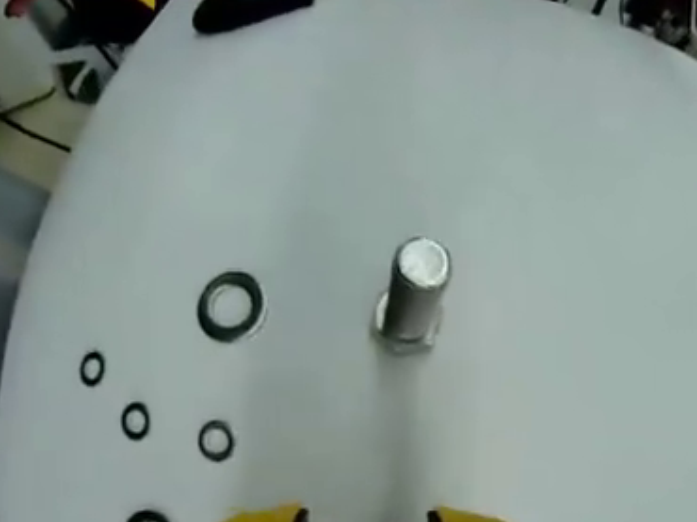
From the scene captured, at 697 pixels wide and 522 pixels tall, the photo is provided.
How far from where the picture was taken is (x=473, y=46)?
0.897 feet

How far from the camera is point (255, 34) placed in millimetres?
289

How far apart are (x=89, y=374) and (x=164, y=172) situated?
0.13 metres

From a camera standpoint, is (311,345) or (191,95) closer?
(311,345)

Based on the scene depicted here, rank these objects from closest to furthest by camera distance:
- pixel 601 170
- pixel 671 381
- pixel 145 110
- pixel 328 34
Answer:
pixel 671 381 → pixel 601 170 → pixel 145 110 → pixel 328 34

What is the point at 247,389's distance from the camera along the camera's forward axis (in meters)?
0.17

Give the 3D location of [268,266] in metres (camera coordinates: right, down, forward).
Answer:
(-0.039, 0.002, 0.195)

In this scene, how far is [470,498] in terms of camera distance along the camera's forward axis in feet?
0.47

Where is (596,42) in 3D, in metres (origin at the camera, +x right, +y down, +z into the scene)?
(0.233, -0.227, 0.292)

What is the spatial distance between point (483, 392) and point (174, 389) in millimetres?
144

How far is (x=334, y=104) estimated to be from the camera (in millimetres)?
243

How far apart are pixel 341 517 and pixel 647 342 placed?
18.1 cm

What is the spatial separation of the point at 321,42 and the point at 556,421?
29.4cm

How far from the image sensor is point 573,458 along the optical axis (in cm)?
14.7

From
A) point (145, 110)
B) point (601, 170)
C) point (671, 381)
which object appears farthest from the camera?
point (145, 110)

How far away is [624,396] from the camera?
6.21 inches

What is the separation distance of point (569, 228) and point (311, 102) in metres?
0.17

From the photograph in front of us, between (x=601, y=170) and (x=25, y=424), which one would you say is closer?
(x=25, y=424)

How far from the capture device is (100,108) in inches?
10.58

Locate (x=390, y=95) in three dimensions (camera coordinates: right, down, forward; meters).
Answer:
(0.027, -0.110, 0.245)

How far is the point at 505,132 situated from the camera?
0.23 meters

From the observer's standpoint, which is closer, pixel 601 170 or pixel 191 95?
pixel 601 170

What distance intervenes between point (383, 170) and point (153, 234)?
0.13m
